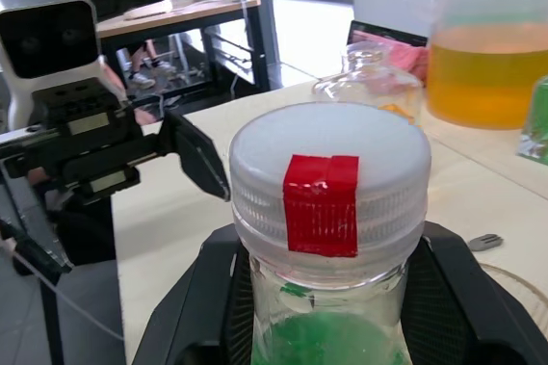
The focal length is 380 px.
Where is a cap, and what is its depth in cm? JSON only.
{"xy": [330, 184], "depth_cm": 5.8}
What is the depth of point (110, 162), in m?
0.199
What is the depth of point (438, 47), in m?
0.487
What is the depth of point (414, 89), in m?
0.347
